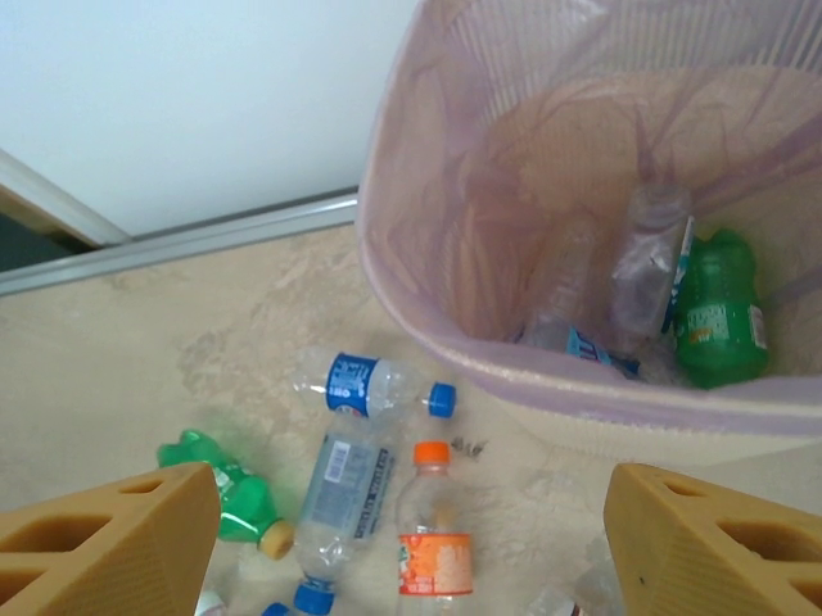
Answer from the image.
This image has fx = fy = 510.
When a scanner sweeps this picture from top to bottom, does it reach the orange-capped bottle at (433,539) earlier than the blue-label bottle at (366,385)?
no
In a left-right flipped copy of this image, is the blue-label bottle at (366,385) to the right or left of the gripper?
right
